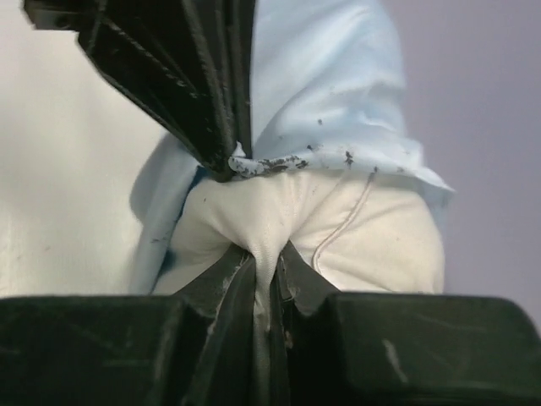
**How far from the camera would you say the point at <233, 192> is? In m, please.**
0.133

**Report the depth difference of the point at <122, 221> with respect to the point at <382, 392>. In m, please.**
0.406

**Quick one: depth of the point at <28, 344>? In m, please.**
0.031

**Which is nearest the camera out of the point at <303, 125> and the point at <131, 226>?**
point at <303, 125>

**From where this photo was taken, how far away is the point at <512, 171>? In m, please.**
0.484

**Calculate the distance from the point at <382, 392> to the point at <28, 344>. In m, please.**
0.033

